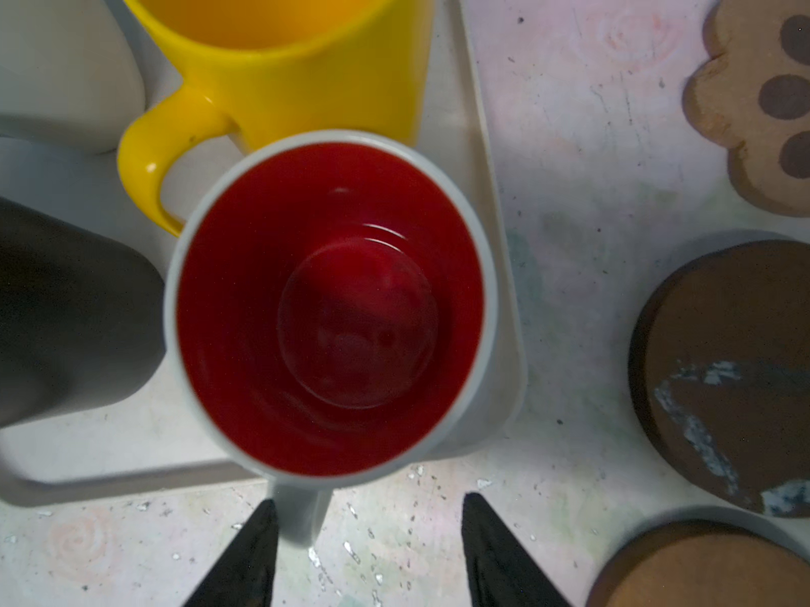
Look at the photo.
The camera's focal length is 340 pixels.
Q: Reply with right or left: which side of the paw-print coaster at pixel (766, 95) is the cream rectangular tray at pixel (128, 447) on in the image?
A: left
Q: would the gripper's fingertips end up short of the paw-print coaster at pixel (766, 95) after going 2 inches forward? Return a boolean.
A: true
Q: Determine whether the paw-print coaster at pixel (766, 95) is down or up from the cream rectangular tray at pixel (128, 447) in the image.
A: up
